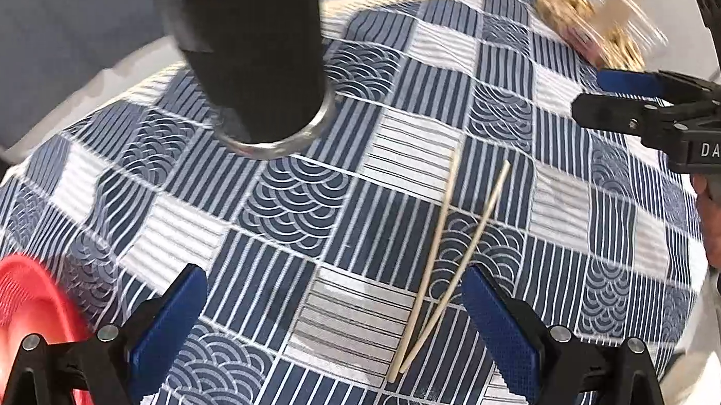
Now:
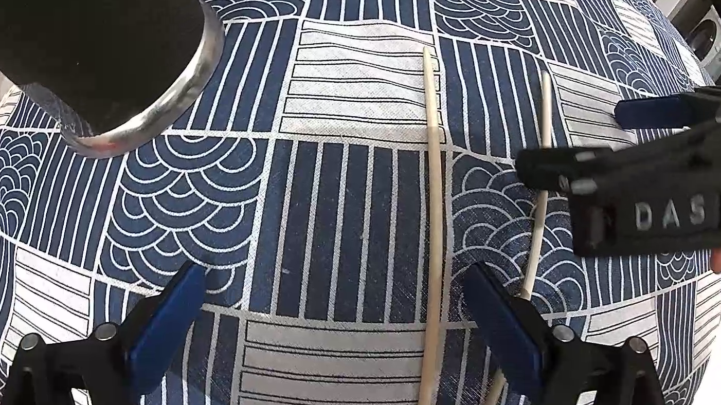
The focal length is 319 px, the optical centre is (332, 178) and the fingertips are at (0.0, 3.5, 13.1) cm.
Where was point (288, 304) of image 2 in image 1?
[344, 263]
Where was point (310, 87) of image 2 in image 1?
[382, 153]
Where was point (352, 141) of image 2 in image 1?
[398, 189]
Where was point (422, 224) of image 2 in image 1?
[422, 241]
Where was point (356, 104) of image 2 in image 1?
[405, 169]
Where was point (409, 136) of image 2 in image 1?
[430, 195]
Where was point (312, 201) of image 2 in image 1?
[370, 215]
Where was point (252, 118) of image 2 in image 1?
[346, 162]
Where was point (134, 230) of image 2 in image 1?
[264, 205]
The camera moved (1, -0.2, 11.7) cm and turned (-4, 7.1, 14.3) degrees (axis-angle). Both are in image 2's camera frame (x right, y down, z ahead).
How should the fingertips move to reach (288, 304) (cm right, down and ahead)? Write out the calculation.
Same point in image 1: (344, 263)
Lens distortion: small
With the camera's turn undone = (344, 263) rotated by (4, -7.1, -14.3) degrees = (323, 239)
Shift in y = 239 - 304 = -65 px
Pixels from centre = 239 - 178 = 61 px
Depth = (focal length * move down - pixels from centre * move ahead) / shift = (319 * (-0.2) - 61 * 11.7) / (-65) = (-63.8 - 713.7) / (-65) = -777.5 / (-65) = 12.0 cm
Right of the camera ~ -1.8 cm
Down from the camera ~ 5.0 cm
From the fingertips = (right, down, depth) - fingertips = (-1.8, 5.0, 12.0) - (0.0, 3.5, 13.1) = (-1.8, 1.5, -1.1) cm
If I closed now, would that point be between the fingertips? maybe
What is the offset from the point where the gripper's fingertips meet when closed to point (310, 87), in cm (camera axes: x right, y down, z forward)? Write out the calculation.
Same point in image 1: (382, 153)
Lens distortion: too large to triangulate
Estimated depth ~ 14.5 cm
Right of the camera ~ -1.0 cm
Down from the camera ~ -4.3 cm
From the fingertips = (right, down, depth) - fingertips = (-1.0, -4.3, 14.5) - (0.0, 3.5, 13.1) = (-1.0, -7.8, 1.4) cm
If I closed now, would that point be between the fingertips? no
